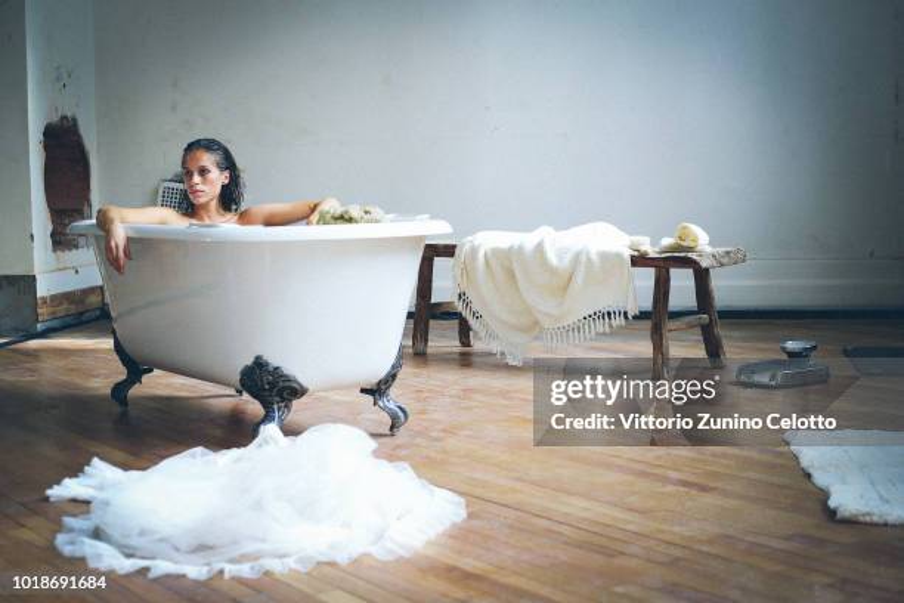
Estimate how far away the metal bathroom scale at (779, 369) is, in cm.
337.3
